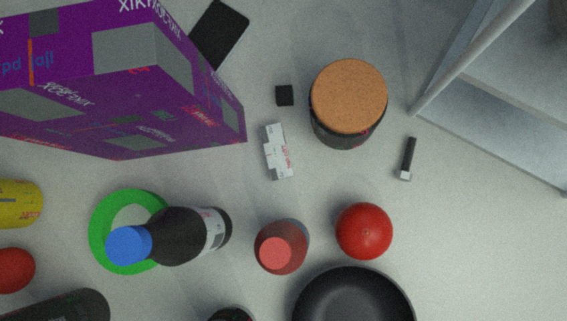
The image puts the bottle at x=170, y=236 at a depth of 13.4 inches.
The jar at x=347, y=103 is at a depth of 15.7 inches.
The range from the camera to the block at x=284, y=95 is 19.9 inches.
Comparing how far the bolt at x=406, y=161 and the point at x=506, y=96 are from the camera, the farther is the bolt at x=406, y=161.
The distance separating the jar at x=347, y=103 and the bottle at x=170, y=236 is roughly 8.7 inches.
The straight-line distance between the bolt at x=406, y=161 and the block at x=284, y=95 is 7.1 inches.
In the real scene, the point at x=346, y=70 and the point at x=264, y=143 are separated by 6.1 inches, point to point.
